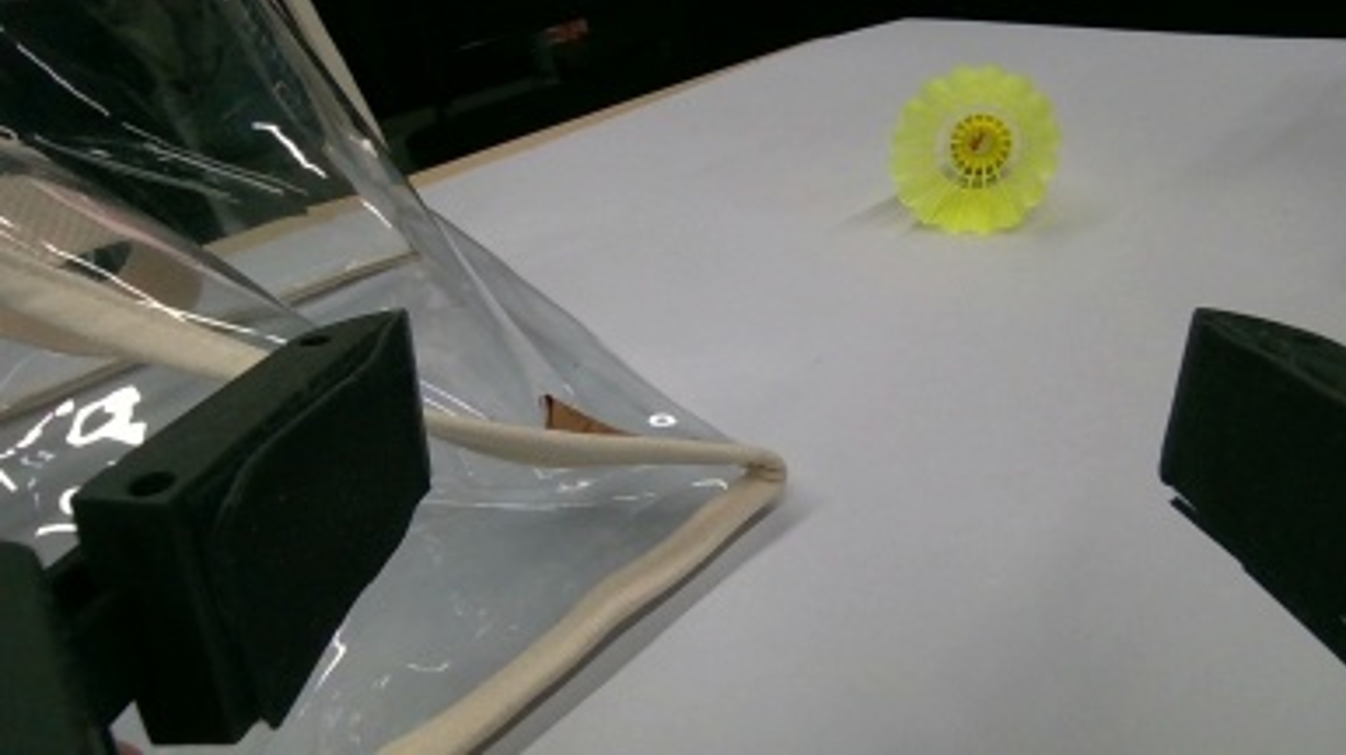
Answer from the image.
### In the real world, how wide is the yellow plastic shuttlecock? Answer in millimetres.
63 mm or so.

